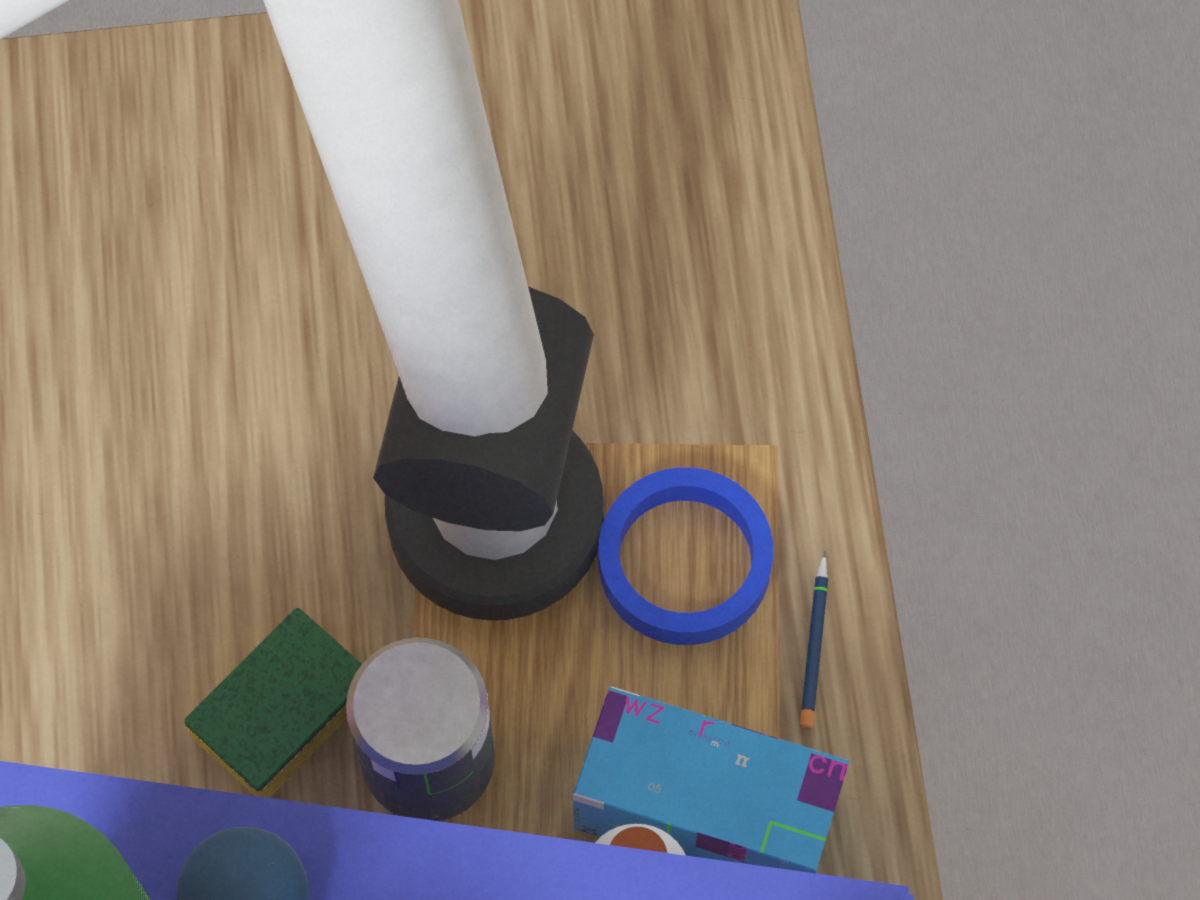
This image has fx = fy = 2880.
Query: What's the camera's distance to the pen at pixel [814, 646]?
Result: approx. 1.62m
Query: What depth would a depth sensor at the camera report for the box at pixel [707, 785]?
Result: approx. 1.52m
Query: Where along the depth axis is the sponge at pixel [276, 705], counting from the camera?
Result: approx. 1.58m
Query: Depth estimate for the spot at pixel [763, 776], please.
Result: approx. 1.52m
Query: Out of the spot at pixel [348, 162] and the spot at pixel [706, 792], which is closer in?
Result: the spot at pixel [348, 162]
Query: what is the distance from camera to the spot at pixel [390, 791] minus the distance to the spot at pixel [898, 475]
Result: approx. -0.94m
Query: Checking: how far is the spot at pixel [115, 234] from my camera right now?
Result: approx. 1.72m
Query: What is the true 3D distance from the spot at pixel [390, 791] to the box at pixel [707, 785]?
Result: approx. 0.17m
